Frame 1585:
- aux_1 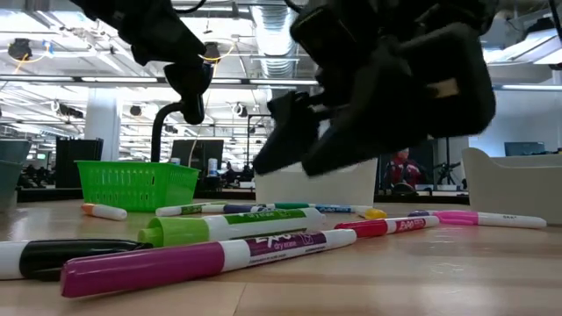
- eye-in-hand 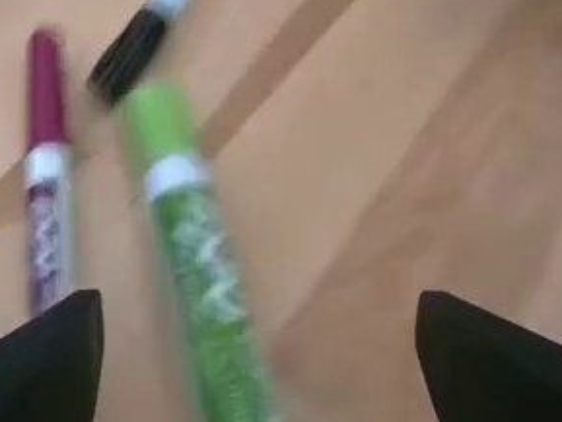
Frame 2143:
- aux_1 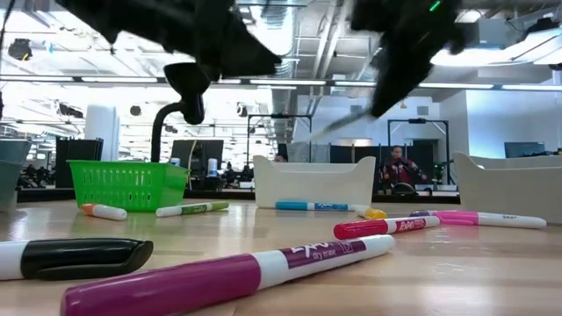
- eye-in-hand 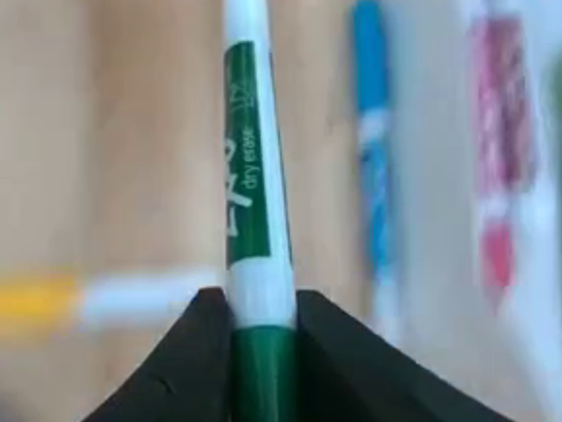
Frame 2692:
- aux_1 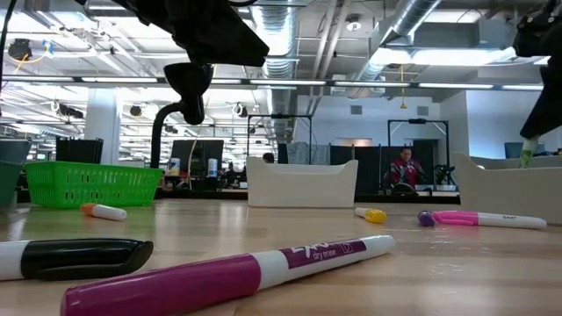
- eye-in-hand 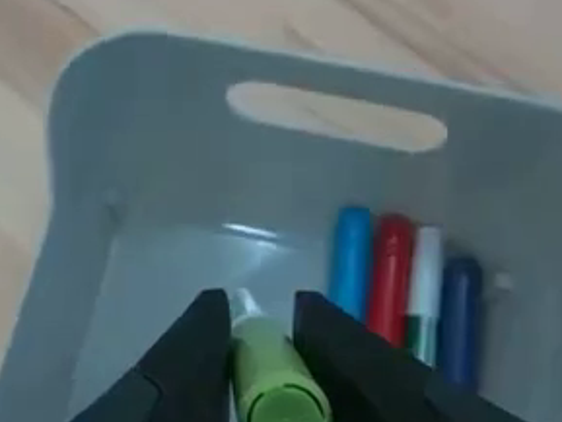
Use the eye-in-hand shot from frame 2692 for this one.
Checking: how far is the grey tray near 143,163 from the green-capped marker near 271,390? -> 0.129 metres
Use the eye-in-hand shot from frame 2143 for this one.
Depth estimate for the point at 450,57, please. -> 0.234 metres
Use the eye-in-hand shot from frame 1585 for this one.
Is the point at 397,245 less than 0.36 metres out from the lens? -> Yes
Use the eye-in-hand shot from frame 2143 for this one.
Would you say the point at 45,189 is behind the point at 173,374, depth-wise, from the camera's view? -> Yes
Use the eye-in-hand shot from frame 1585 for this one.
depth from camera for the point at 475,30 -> 0.221 metres
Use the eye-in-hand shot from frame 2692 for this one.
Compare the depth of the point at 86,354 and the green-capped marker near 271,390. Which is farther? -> The point at 86,354
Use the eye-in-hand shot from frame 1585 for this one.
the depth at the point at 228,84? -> 0.194 metres
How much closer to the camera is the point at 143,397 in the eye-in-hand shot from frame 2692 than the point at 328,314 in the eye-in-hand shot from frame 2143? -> 0.030 metres
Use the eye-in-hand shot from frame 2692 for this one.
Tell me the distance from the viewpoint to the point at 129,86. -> 0.160 metres
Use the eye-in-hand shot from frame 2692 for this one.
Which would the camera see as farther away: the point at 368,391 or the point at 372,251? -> The point at 372,251
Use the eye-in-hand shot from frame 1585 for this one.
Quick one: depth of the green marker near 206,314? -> 0.137 metres
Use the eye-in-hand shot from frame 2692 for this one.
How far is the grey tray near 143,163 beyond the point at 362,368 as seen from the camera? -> 0.112 metres
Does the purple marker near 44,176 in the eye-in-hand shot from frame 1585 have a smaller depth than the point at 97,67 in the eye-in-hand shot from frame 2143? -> Yes
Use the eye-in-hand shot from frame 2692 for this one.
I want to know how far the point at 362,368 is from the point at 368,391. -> 0.006 metres
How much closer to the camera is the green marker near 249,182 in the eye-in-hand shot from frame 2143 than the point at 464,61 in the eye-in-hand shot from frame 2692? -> 0.142 metres
